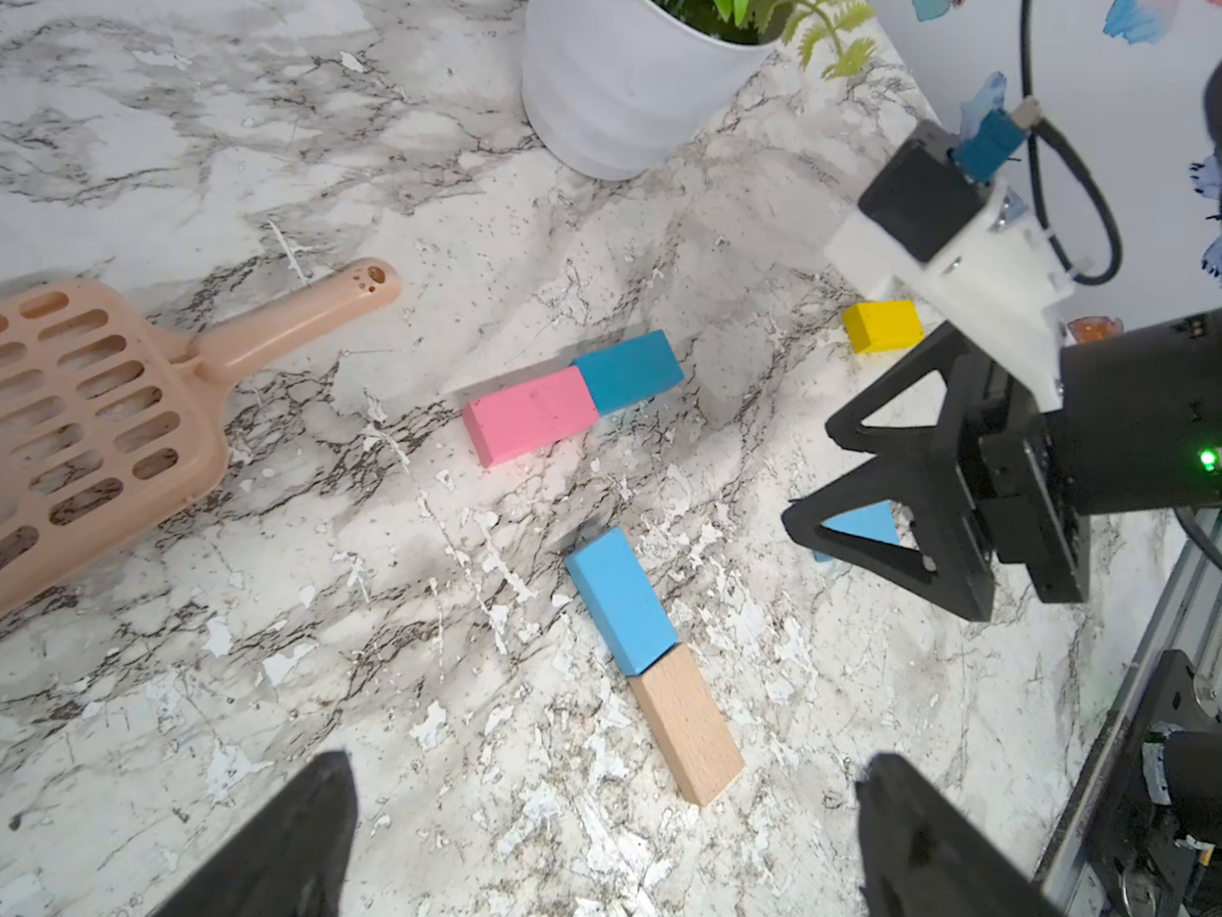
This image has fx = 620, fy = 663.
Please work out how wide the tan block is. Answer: 0.032 m
